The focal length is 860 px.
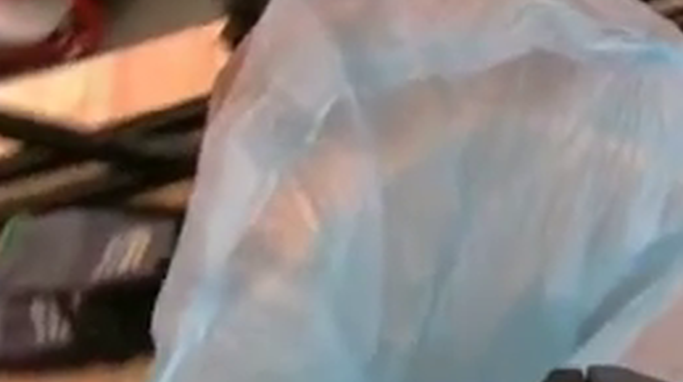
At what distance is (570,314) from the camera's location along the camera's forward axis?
243mm

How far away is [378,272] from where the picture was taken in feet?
0.851

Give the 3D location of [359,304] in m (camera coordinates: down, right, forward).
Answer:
(0.034, 0.006, 0.257)

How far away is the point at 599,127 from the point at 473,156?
0.039 meters

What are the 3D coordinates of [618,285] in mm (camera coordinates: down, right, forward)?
(27, 80, 235)

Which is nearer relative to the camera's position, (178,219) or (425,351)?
(425,351)

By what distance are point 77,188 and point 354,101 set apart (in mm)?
531

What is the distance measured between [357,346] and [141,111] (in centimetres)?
59.6

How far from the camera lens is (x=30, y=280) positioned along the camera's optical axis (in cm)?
69.6

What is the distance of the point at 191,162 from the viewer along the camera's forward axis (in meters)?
0.726

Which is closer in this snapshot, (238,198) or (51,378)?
(238,198)

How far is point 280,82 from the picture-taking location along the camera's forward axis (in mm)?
279

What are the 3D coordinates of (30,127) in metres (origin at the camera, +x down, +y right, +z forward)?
(-0.045, -0.227, 0.696)

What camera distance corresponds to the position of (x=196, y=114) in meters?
0.765

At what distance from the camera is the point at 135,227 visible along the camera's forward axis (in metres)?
0.696

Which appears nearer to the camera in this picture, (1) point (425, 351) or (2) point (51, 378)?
(1) point (425, 351)

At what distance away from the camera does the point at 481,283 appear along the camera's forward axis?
0.253 meters

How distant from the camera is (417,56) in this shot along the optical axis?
265 mm

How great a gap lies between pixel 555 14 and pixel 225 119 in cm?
11.1

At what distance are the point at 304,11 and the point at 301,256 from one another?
0.082 metres
